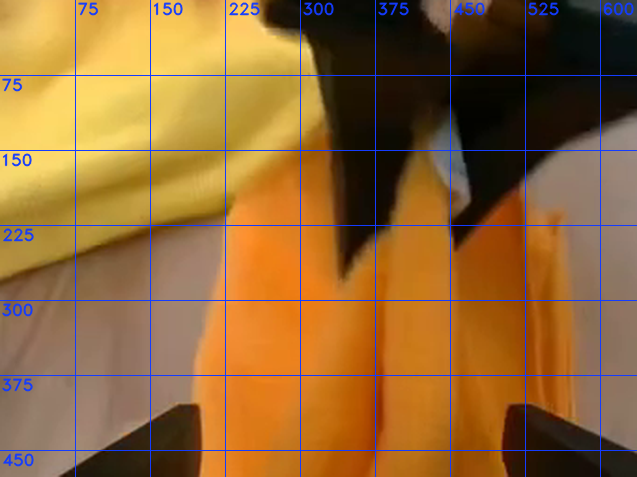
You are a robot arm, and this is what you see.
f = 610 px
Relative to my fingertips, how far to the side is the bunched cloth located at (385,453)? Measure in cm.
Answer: 0.4 centimeters right
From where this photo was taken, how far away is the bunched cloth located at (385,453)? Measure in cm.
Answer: About 11.0 centimeters
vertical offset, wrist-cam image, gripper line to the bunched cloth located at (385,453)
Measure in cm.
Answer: 0.5 centimeters down
